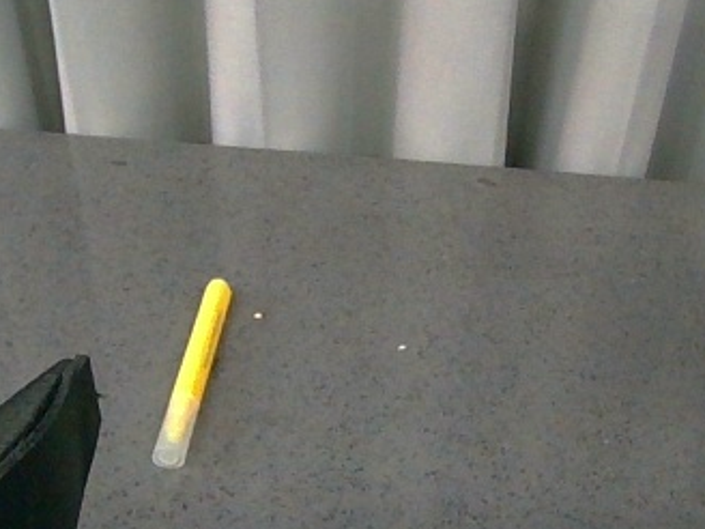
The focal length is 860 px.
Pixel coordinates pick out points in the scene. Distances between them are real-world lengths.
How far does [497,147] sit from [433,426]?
0.296 metres

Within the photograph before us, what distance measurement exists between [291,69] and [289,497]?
349 mm

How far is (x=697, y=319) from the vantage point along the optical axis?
52.1 centimetres

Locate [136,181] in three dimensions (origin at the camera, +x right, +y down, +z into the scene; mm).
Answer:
(-159, -61, 629)

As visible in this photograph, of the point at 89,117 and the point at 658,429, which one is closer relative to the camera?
the point at 658,429

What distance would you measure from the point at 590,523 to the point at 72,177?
43.3 cm

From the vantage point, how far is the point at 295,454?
420 mm

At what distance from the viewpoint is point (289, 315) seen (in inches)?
19.99

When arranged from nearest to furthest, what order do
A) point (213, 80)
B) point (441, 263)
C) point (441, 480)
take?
point (441, 480), point (441, 263), point (213, 80)

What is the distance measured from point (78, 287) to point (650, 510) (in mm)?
342

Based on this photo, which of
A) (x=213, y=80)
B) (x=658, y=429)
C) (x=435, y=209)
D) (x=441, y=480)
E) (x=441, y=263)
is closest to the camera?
(x=441, y=480)

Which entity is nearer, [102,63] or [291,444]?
[291,444]

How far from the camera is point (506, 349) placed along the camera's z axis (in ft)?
1.607

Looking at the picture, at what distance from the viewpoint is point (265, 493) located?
0.400m

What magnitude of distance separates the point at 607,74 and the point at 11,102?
47.5 cm

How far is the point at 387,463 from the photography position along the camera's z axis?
0.417 m

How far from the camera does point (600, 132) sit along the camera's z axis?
643 mm

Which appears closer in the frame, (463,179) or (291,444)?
(291,444)

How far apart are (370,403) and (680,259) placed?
25.7 centimetres

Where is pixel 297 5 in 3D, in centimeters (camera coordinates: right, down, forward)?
(-4.0, -18.7, 61.0)

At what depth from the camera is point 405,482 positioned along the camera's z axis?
1.342ft

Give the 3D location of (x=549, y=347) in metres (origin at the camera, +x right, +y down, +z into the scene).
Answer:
(0.112, 0.047, 0.493)

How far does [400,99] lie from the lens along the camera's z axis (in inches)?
26.07
